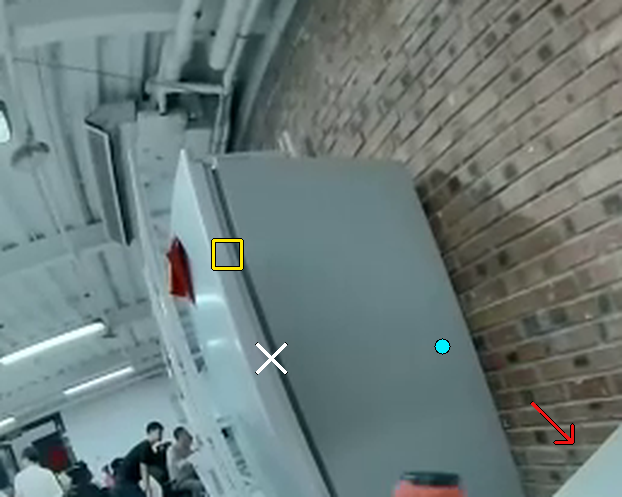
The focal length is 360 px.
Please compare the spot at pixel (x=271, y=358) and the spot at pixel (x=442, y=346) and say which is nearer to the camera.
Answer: spot at pixel (x=271, y=358)
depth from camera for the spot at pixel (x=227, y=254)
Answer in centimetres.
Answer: 71.0
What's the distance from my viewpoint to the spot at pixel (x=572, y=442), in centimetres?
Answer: 62.8
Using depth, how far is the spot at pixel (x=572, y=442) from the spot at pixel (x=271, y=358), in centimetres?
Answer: 73.5
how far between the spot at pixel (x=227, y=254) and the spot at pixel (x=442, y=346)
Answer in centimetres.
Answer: 51.0
